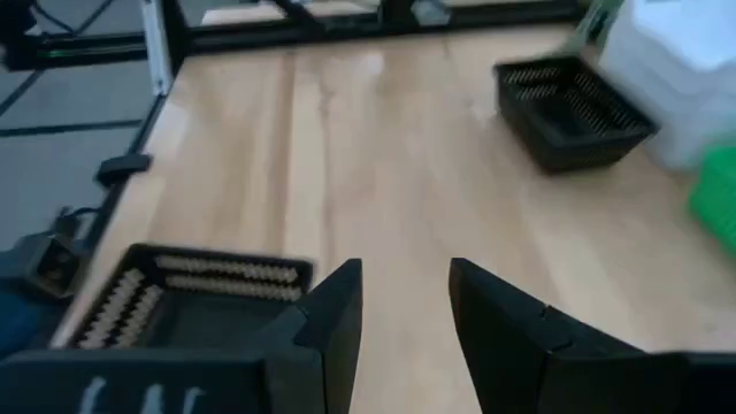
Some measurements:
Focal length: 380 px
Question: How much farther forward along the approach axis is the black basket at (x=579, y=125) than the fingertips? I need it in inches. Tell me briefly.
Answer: 13.6 inches forward.

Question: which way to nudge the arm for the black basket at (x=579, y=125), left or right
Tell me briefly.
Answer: My answer: right.

